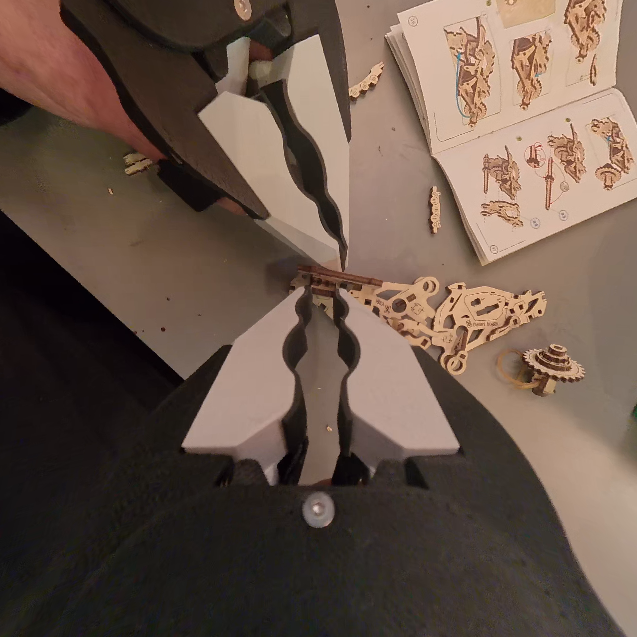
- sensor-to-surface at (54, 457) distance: 170 mm
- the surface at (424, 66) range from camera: 181 mm
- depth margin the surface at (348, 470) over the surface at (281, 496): 138 mm
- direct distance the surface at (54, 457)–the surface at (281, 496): 201 mm
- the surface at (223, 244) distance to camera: 180 mm
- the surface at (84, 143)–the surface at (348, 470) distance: 267 mm
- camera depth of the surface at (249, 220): 182 mm
